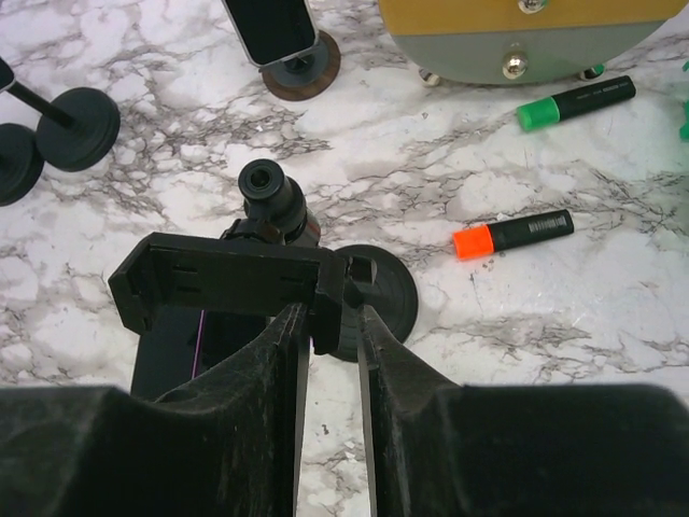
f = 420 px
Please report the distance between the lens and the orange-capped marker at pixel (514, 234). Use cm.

38.0 cm.

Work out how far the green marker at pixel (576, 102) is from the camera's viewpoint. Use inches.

15.6 in.

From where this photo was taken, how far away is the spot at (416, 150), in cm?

43.5 cm.

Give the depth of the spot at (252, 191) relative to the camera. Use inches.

6.5 in.

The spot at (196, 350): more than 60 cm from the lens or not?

No.

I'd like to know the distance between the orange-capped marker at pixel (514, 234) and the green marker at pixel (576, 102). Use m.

0.143 m.

